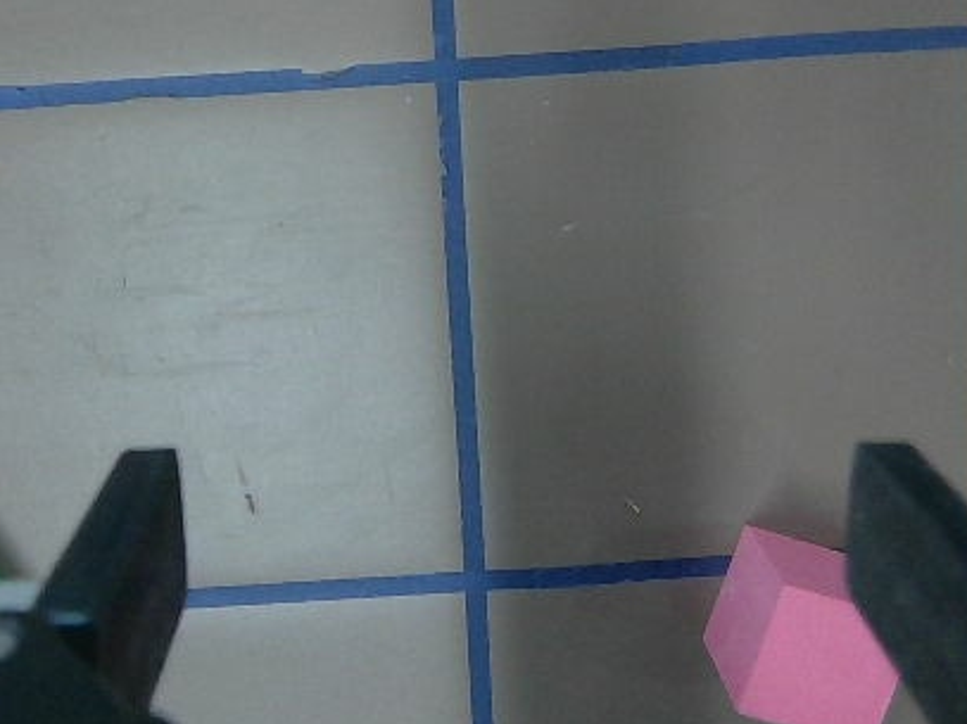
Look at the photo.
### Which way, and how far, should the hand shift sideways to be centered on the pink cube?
Right: 0.134m

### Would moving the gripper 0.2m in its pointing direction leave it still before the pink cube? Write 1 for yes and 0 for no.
1

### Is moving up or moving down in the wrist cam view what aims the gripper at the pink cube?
Down

